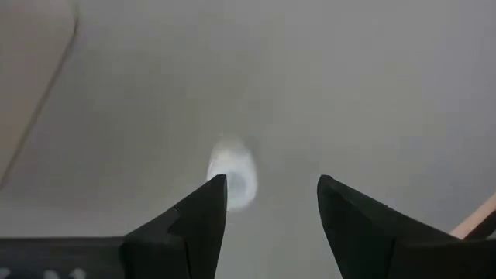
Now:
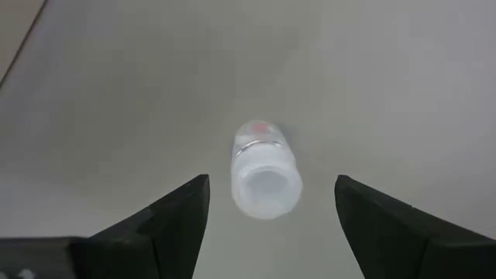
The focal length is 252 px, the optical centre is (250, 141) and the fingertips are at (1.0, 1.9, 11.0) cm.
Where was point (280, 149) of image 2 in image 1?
[248, 161]
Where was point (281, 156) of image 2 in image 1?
[248, 165]
